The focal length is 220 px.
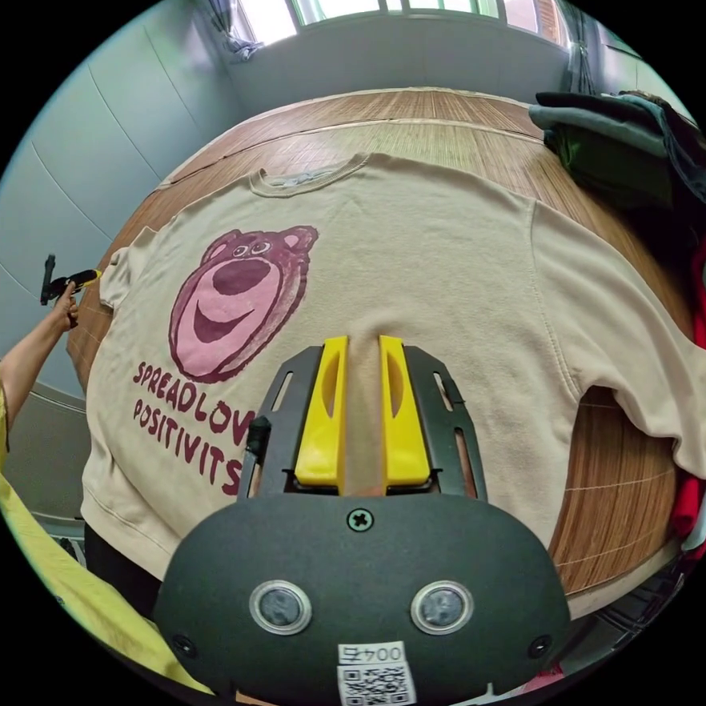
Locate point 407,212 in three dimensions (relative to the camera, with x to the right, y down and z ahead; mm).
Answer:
(53, -140, 193)

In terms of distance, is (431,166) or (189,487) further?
(431,166)

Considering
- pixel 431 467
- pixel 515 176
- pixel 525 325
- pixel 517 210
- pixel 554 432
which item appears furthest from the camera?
pixel 515 176

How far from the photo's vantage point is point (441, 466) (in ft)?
0.199

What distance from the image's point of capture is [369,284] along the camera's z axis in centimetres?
16.9

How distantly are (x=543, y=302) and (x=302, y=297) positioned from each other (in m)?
0.196

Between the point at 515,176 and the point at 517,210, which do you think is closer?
the point at 517,210

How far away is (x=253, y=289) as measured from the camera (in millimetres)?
195

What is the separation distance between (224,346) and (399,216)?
0.667 ft

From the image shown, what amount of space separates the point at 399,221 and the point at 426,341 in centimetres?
12.7

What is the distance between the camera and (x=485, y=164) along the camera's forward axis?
212 mm

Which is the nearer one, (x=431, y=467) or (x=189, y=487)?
(x=431, y=467)

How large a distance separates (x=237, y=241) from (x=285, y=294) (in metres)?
0.129

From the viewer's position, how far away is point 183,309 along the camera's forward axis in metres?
0.211

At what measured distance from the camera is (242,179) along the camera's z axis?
0.284 m

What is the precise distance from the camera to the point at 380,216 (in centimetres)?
19.6

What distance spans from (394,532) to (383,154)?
35.7 centimetres

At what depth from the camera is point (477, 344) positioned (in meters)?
0.134

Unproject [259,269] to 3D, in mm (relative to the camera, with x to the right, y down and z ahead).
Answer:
(-94, -83, 203)

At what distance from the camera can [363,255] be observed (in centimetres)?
18.2

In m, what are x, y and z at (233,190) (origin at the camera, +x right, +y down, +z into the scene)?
(-0.209, -0.275, 0.291)

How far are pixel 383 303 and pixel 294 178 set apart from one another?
10.10 inches

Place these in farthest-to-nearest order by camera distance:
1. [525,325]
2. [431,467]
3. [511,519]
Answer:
[525,325] → [431,467] → [511,519]
